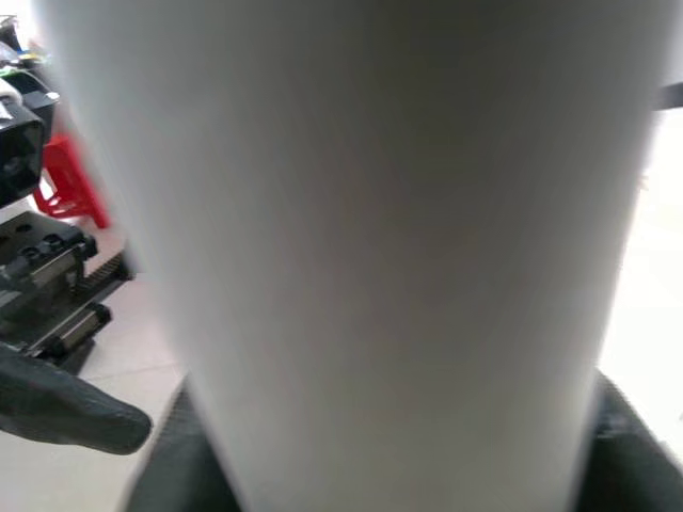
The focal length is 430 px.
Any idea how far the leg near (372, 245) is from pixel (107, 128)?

1.4 in

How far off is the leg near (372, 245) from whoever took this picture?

1.9 in

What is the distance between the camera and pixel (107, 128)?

2.1 in

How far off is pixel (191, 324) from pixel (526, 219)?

1.9 in

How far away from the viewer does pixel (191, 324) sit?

2.5 in

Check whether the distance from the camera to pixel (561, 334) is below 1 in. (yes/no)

No

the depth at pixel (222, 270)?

2.2 in

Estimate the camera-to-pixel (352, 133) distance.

1.8 in

